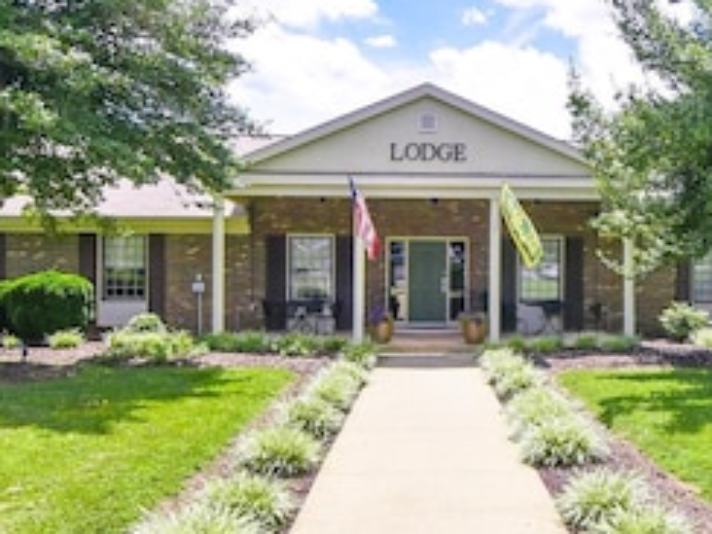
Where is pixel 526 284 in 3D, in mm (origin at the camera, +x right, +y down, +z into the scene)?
(4034, 411, 18188)

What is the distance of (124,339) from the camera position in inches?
599

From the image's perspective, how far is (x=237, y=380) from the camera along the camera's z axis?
12.0m

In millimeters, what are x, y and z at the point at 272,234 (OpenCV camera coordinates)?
(-1687, -717, 18491)

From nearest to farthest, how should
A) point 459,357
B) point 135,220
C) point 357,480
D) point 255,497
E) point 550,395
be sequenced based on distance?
point 255,497
point 357,480
point 550,395
point 459,357
point 135,220

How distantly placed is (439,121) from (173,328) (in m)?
7.44

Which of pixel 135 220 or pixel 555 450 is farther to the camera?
pixel 135 220

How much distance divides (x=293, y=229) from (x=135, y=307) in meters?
3.93

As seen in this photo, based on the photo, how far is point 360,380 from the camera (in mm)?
11982

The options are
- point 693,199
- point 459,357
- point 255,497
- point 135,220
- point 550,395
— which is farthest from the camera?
point 135,220

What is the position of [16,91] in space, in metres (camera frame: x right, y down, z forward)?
(-4.11, -2.19, 10.85)

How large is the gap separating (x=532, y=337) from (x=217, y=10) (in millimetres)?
8538

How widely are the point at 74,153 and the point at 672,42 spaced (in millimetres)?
8764

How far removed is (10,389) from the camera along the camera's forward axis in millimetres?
11567

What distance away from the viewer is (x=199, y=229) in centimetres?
1848

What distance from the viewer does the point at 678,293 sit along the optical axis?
57.1 ft

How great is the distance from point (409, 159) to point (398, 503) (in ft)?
35.1

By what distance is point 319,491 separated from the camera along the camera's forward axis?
6.85 meters

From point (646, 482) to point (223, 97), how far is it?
9.64 metres

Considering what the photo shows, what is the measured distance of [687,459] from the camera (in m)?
7.09

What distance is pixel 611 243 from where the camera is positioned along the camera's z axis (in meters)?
17.9

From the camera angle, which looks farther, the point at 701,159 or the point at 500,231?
the point at 500,231

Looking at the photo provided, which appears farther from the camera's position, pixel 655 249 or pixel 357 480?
pixel 655 249
